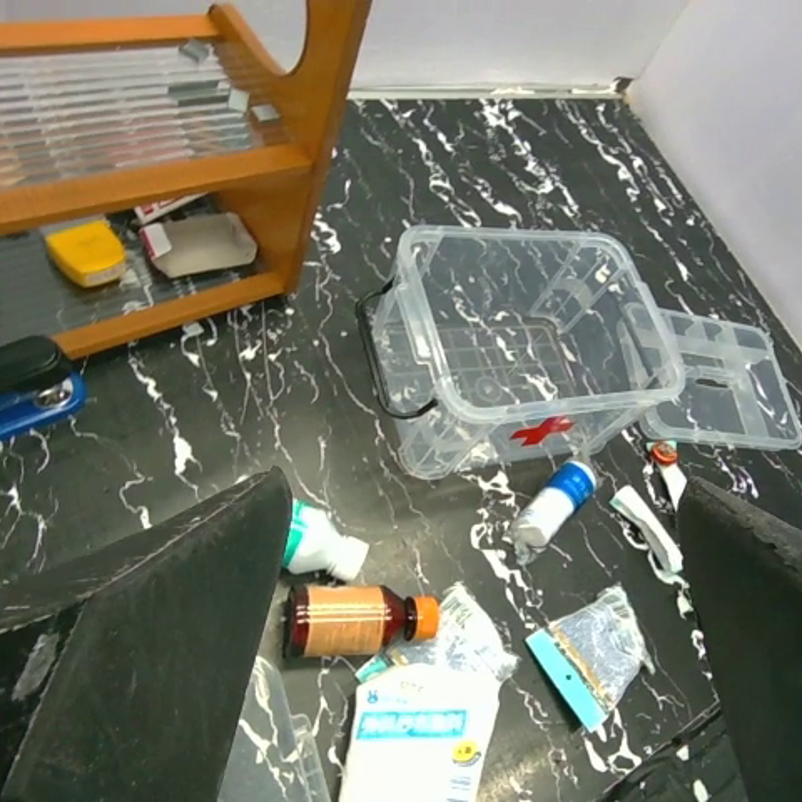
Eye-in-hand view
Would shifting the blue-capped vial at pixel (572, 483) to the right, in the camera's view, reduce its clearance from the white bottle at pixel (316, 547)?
no
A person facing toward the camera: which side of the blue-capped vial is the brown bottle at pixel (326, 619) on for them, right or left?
right
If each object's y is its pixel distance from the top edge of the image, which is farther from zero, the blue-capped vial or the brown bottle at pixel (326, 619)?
the brown bottle
